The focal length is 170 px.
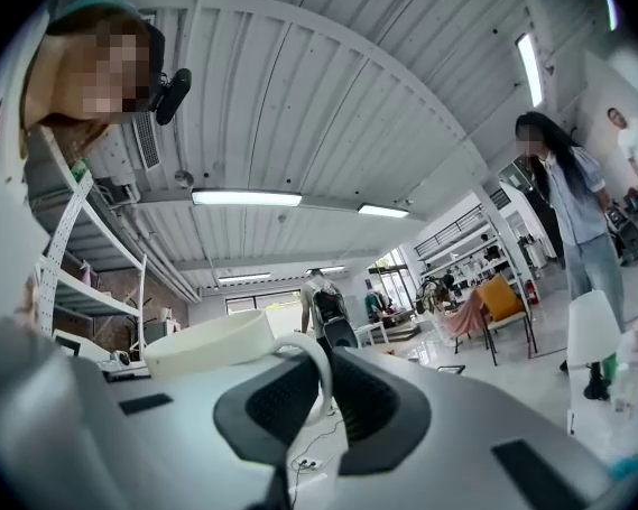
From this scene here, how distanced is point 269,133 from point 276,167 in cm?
44.5

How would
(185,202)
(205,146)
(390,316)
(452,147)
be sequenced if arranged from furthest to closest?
1. (390,316)
2. (452,147)
3. (185,202)
4. (205,146)

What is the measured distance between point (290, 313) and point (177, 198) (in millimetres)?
4535

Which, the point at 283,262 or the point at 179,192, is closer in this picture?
the point at 179,192

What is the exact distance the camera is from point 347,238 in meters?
4.11

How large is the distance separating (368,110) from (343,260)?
399.6 centimetres

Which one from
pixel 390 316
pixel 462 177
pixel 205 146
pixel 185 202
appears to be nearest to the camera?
pixel 205 146

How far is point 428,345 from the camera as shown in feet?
9.01

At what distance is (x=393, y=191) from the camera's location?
2.85 meters

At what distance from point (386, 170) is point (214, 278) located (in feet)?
15.37

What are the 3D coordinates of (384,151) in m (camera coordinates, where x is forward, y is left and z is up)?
(2.031, -0.880, 1.430)

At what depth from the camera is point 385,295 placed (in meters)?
5.94

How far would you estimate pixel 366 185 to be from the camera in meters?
2.60

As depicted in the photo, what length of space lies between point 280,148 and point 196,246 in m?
2.35

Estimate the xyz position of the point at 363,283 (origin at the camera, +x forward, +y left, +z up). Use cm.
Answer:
(638.2, -176.0, -109.5)

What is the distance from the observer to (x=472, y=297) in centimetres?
166.9

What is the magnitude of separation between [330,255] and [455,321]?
10.944 feet

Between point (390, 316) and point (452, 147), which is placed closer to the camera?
point (452, 147)

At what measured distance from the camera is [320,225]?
331.8 cm

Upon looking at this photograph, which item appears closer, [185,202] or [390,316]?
[185,202]

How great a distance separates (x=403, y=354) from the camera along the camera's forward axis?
9.494 feet

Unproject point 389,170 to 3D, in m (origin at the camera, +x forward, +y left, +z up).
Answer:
(2.381, -1.098, 1.335)

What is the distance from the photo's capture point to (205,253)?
10.062ft
